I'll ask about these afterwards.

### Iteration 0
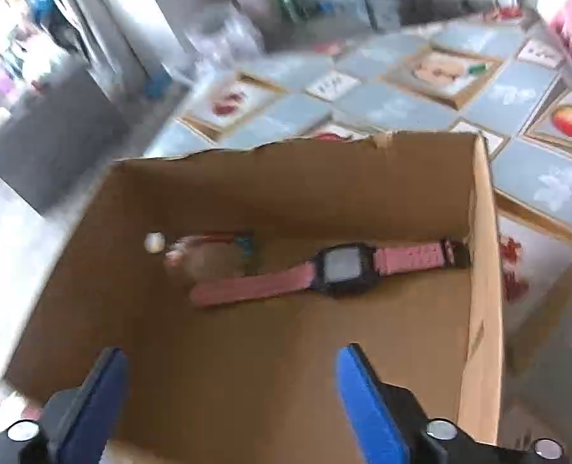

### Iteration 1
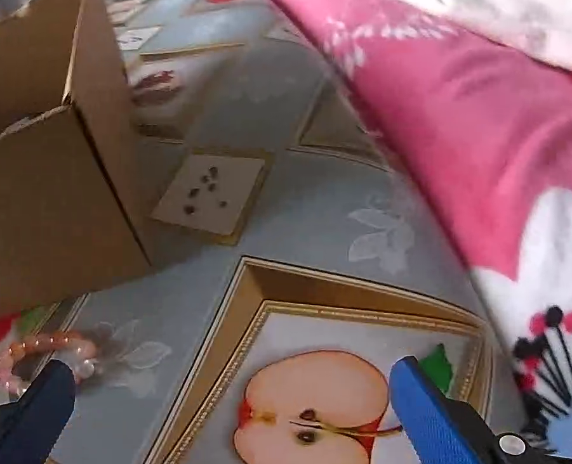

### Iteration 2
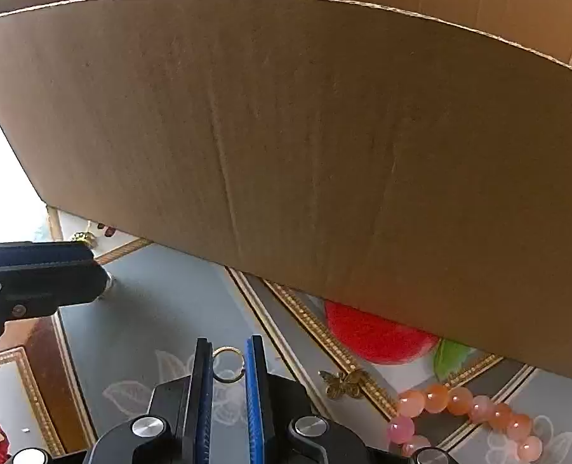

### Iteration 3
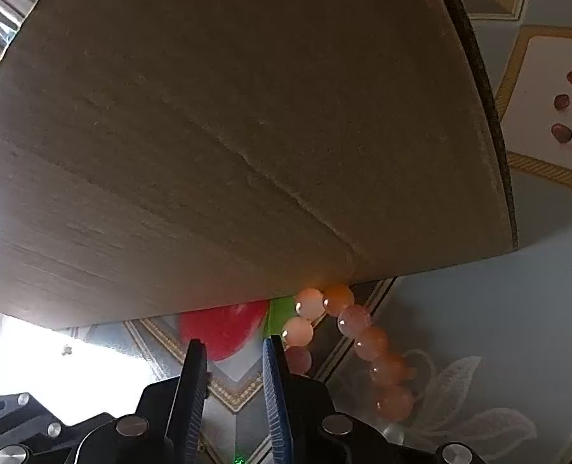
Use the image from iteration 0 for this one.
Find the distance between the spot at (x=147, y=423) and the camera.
About 25.9 centimeters from the camera.
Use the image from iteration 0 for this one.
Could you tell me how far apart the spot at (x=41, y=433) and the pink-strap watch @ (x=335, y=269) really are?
They're about 24.1 centimeters apart.
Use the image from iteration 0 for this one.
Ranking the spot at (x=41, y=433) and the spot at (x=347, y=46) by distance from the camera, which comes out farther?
The more distant is the spot at (x=347, y=46).
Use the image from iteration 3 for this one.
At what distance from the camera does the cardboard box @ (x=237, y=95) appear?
Somewhere near 5.2 centimeters.
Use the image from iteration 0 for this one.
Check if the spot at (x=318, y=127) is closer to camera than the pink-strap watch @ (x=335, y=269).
no
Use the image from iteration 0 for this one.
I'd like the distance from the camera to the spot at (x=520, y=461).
The depth is 6.5 centimeters.
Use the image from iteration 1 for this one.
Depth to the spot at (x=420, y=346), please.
16.4 centimeters, roughly.
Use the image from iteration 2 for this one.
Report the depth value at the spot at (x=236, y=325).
Estimated at 14.0 centimeters.
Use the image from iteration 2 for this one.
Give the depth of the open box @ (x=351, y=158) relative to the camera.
9.4 centimeters or so.
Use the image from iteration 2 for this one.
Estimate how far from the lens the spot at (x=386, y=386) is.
The spot at (x=386, y=386) sits about 12.5 centimeters away.
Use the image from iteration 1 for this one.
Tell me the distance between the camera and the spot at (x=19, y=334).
Close to 17.5 centimeters.
